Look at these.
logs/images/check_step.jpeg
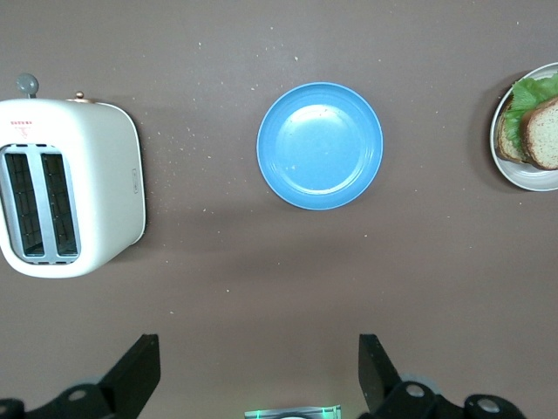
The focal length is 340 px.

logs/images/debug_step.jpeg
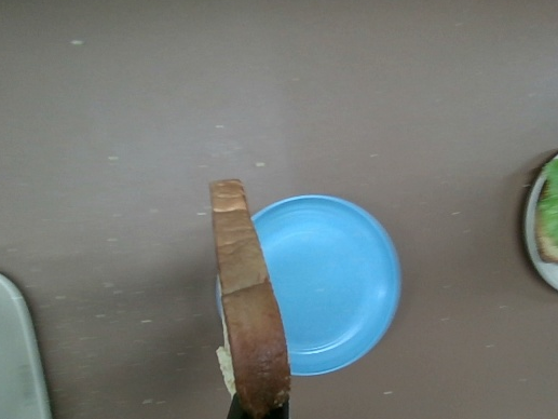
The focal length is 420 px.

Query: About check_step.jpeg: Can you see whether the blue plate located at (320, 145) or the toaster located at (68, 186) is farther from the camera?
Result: The more distant is the blue plate.
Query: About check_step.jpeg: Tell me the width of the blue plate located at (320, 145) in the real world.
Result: About 200 mm, judging by the image.
